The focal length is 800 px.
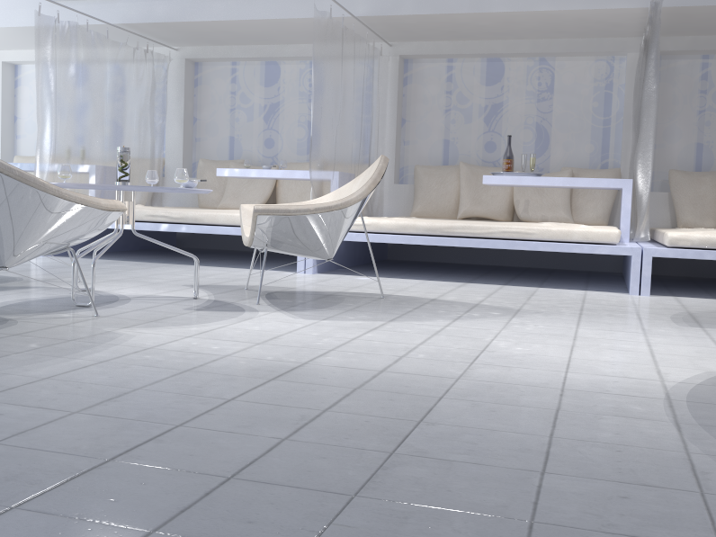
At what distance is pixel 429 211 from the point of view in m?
7.13

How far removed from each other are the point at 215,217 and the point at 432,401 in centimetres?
396

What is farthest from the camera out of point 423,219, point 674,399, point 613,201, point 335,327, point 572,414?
point 613,201

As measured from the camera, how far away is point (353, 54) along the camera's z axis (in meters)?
6.23

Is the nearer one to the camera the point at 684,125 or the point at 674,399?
the point at 674,399

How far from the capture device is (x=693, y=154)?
6.80m

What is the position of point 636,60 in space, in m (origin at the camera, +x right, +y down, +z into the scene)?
(2.36, -1.76, 6.70)

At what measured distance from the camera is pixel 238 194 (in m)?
7.59

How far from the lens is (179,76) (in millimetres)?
7970

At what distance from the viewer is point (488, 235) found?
17.0ft

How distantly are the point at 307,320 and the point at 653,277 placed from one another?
13.3 feet

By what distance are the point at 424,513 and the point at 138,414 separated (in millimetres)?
795

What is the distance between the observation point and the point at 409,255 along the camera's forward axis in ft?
24.2

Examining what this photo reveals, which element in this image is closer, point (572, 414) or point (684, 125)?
point (572, 414)

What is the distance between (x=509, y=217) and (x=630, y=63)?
64.8 inches

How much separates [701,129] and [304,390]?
5807 millimetres

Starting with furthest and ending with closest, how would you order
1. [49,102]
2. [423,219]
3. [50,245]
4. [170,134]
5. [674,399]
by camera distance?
[170,134], [49,102], [423,219], [50,245], [674,399]

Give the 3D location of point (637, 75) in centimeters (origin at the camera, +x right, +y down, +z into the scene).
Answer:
(224, -155, 635)

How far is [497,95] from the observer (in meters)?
7.25

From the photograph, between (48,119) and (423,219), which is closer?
(423,219)

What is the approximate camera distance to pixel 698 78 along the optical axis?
6.75 meters

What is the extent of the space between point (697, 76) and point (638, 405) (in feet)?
18.2

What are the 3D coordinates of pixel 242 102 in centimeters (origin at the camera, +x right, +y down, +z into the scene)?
(-116, -167, 800)
